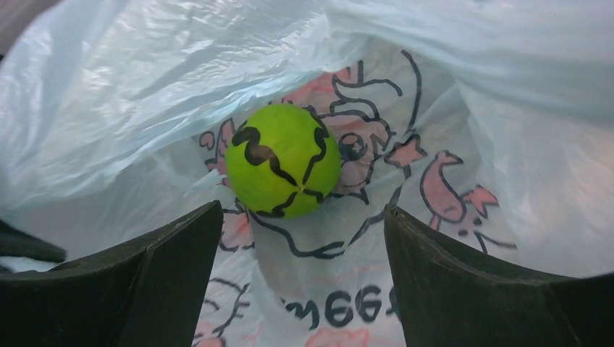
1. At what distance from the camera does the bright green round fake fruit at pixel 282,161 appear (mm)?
191 millimetres
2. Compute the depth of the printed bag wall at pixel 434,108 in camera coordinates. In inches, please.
9.1 inches
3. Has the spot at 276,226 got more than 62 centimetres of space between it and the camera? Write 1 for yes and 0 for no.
0
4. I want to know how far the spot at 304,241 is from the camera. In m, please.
0.257 metres
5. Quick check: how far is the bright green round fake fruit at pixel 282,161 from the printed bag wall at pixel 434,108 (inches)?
4.8 inches
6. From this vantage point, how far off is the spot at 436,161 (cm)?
22.5 centimetres
